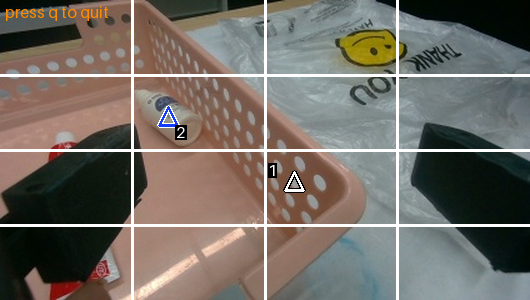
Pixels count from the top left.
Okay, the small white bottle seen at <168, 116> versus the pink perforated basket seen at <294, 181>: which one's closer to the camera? pink perforated basket
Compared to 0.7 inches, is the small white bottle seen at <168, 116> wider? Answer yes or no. yes
